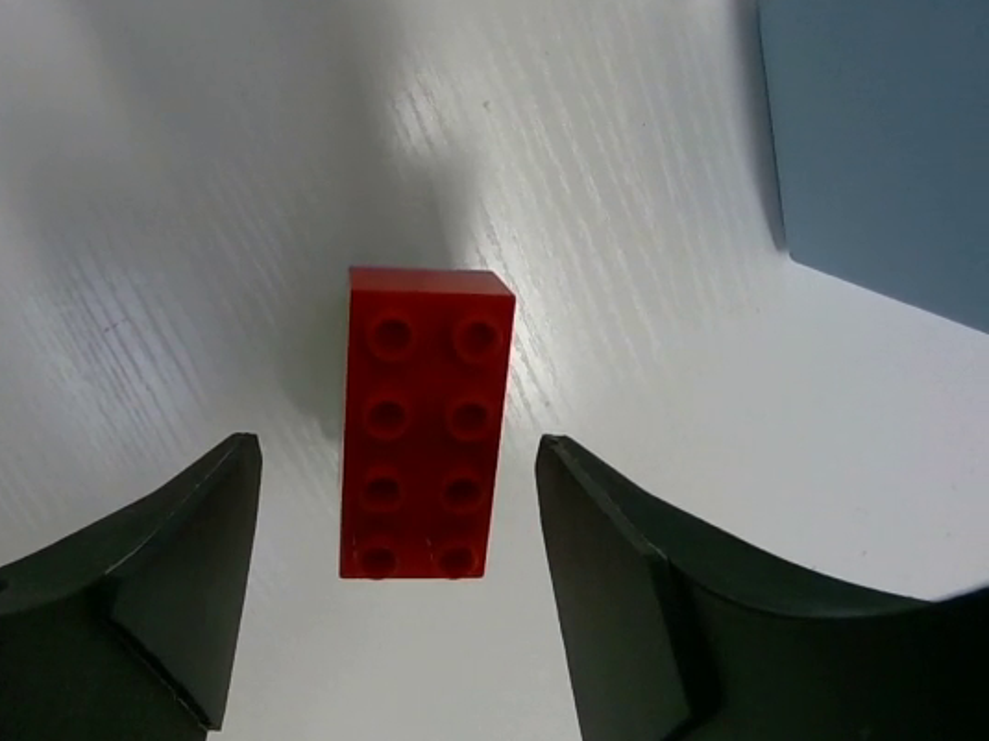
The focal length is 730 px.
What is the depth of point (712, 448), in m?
0.218
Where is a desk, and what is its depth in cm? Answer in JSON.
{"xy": [84, 169], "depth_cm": 17.5}
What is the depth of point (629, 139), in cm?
18.7
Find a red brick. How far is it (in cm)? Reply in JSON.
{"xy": [427, 425], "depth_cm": 14.1}
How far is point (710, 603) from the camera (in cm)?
6.6
